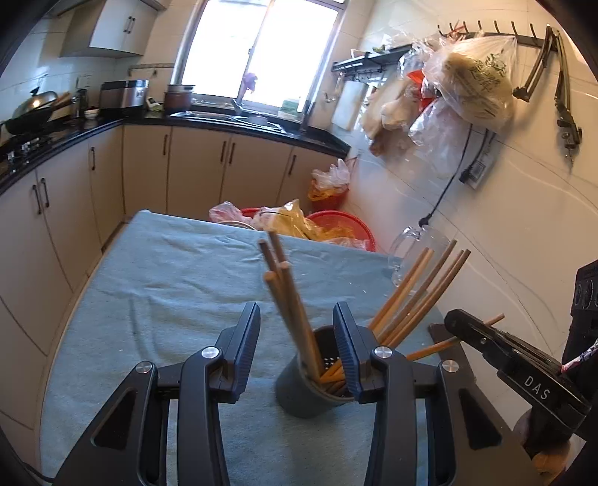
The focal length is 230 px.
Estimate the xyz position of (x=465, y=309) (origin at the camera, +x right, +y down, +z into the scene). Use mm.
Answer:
(456, 164, 485)

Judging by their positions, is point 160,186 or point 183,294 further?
point 160,186

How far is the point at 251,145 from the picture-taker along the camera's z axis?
121.2 cm

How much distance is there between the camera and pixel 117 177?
1.078 m

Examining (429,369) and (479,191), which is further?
(479,191)

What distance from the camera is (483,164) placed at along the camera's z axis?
0.452m

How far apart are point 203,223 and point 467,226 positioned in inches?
26.83

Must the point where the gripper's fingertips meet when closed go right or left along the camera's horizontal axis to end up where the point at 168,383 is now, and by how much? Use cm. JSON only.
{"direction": "left", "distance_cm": 4.6}

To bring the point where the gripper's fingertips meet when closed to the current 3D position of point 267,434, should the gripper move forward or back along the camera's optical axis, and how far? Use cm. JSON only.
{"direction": "forward", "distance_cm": 5.9}

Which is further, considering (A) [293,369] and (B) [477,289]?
(B) [477,289]

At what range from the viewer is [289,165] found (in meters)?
1.322

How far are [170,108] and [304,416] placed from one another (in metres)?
1.797

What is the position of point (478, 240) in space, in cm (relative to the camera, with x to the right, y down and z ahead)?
(48.8, -2.3, 47.9)

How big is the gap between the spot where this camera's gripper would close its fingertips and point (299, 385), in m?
0.104

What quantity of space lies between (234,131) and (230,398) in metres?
1.338

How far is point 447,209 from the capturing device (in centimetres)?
59.6

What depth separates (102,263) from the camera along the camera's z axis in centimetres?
27.8

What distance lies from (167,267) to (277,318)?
0.198m

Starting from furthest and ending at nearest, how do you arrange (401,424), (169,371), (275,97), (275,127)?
1. (275,97)
2. (275,127)
3. (169,371)
4. (401,424)

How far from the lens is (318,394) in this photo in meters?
0.168

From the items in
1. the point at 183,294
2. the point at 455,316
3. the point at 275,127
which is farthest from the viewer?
the point at 275,127

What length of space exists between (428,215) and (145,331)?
0.769 metres

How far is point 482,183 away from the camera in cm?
46.6

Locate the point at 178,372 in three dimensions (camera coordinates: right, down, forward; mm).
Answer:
(-45, 46, 69)

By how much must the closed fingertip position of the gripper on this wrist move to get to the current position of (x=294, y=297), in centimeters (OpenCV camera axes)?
(-0.1, -0.5, 1.0)

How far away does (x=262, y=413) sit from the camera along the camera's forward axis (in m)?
0.211

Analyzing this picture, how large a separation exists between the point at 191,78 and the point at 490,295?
2.207 metres
